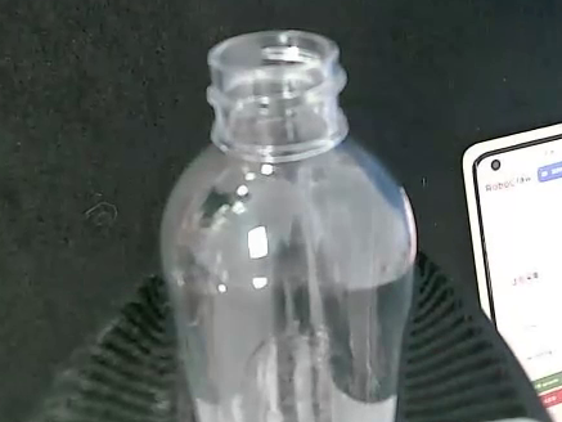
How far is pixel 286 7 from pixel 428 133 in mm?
80

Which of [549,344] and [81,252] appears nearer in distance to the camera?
[81,252]

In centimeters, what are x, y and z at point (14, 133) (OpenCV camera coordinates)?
(-9.5, -2.8, 21.7)

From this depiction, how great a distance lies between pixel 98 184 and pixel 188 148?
1.41 inches

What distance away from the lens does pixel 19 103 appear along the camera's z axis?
0.709ft

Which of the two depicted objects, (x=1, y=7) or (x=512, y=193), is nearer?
(x=1, y=7)

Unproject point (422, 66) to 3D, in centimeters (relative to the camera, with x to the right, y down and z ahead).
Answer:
(6.0, -6.1, 24.1)

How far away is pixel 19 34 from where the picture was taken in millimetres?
212

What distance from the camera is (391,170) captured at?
0.805 ft

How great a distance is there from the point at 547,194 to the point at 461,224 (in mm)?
44

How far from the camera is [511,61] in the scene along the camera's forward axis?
248 millimetres

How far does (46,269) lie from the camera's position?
228 millimetres

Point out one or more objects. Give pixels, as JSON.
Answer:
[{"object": "uncapped bottle", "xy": [286, 256]}]

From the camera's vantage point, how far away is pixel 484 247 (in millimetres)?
259

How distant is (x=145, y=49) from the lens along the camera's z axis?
0.724ft

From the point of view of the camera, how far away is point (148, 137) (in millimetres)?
226

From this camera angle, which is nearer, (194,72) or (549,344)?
(194,72)
